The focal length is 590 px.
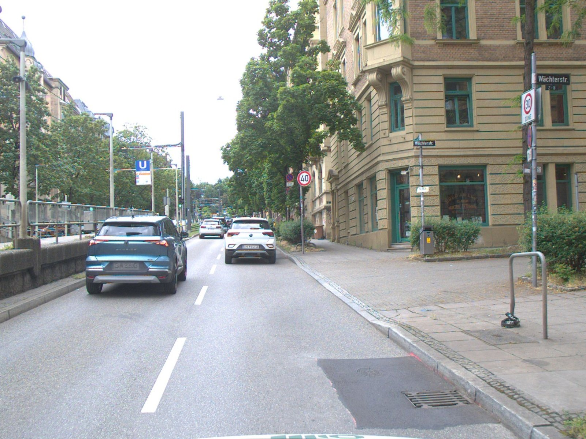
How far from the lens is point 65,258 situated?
1337 cm

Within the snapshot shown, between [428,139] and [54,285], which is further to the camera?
[428,139]

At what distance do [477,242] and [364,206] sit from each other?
735cm

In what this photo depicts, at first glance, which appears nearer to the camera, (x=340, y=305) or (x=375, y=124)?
(x=340, y=305)

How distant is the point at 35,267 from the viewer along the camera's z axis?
37.2 feet

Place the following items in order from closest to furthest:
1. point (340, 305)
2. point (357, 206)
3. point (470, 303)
1. point (470, 303)
2. point (340, 305)
3. point (357, 206)

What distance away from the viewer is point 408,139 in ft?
76.0

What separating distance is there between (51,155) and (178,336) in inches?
1822

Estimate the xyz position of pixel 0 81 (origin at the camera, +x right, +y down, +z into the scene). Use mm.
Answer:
(-24608, -11116, 49381)

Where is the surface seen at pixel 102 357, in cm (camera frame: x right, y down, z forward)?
(-213, 148, 660)

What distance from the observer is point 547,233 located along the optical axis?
11.1 metres

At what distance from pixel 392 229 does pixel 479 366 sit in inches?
719

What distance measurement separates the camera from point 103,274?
10779 millimetres

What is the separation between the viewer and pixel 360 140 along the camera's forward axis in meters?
23.8

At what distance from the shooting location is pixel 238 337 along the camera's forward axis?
7755 mm

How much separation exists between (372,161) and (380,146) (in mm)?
1598

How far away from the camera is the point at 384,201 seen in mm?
23728

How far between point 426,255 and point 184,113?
127ft

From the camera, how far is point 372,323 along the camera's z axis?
889cm

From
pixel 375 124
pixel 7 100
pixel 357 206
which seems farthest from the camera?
pixel 7 100

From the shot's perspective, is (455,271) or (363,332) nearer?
(363,332)

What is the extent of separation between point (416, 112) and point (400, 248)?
16.6ft

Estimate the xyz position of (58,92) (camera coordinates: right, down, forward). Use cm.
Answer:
(-3053, -1577, 7658)
